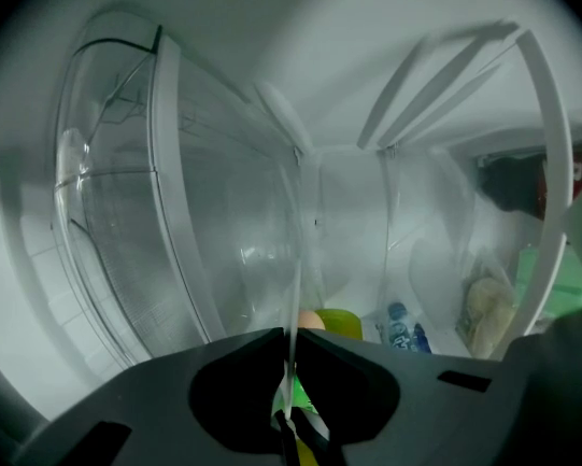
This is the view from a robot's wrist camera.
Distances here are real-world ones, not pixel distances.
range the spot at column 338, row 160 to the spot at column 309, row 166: 54 mm
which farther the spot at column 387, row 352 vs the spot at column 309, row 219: the spot at column 309, row 219
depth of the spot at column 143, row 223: 65 mm
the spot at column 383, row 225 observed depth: 292 mm
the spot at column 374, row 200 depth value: 285 mm
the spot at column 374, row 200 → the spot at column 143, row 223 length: 323 mm
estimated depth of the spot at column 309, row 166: 295 mm
